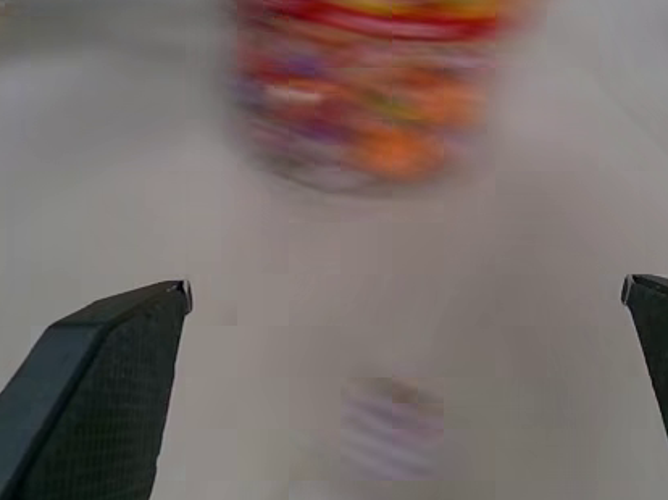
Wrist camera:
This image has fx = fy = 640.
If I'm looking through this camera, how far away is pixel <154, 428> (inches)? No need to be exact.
4 inches

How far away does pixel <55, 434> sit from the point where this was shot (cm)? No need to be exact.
6 centimeters

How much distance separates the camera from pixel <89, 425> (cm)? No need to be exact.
7 centimeters

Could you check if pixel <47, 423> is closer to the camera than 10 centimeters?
yes

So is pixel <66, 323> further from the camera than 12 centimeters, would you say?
no

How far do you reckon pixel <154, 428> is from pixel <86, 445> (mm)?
21 millimeters

